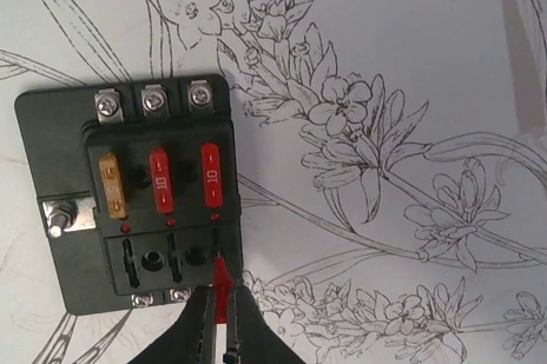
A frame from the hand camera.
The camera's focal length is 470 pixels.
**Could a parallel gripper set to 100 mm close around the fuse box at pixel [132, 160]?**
yes

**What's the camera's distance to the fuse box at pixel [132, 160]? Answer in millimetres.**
About 145 mm.

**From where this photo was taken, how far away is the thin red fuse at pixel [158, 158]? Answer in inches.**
5.4 in, roughly.

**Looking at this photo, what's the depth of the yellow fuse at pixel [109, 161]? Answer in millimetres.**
Roughly 137 mm from the viewpoint.

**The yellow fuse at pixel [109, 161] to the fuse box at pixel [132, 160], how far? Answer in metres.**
~0.010 m

